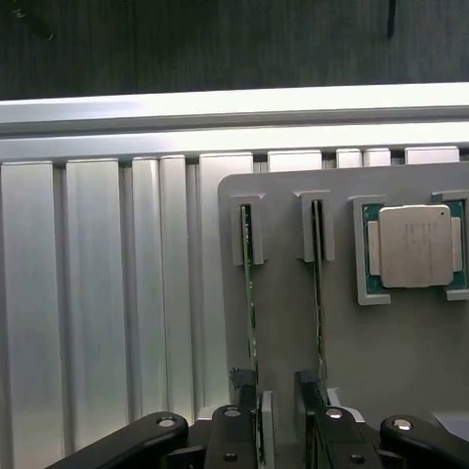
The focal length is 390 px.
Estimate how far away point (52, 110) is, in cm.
22.6
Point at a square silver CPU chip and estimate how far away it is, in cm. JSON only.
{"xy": [414, 232], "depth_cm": 20.1}
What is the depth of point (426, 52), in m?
1.064
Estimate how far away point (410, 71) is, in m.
1.062
